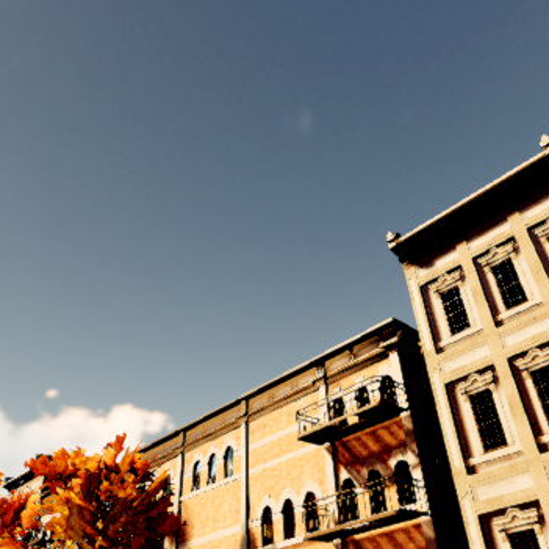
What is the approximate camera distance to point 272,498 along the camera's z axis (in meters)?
16.9

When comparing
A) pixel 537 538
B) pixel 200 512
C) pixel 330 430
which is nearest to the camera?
pixel 537 538

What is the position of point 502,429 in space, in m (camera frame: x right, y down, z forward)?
(5.23, 3.53, 11.02)

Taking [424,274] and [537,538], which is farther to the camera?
[424,274]

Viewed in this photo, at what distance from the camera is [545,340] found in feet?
35.5

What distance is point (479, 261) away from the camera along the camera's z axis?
1293 centimetres

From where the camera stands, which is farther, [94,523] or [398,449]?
[94,523]

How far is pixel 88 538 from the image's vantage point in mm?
15620

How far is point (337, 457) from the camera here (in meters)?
15.5

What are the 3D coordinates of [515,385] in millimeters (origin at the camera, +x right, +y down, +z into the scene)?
(5521, 2536, 10951)

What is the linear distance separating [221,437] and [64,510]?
598 centimetres

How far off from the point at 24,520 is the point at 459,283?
20249mm

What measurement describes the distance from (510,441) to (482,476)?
983 mm

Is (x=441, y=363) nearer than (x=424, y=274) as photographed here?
Yes

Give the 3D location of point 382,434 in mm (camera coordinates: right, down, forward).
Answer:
(3216, 4644, 14538)

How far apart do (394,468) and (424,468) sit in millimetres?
951

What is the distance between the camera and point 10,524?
71.1 feet

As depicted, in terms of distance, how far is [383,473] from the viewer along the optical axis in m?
14.0

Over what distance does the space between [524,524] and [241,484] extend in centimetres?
1043

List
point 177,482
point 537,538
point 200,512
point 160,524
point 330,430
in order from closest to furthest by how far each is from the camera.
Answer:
1. point 537,538
2. point 330,430
3. point 160,524
4. point 200,512
5. point 177,482

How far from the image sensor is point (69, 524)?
51.8 feet

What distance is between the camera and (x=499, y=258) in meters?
12.6

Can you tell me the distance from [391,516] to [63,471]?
1053 centimetres
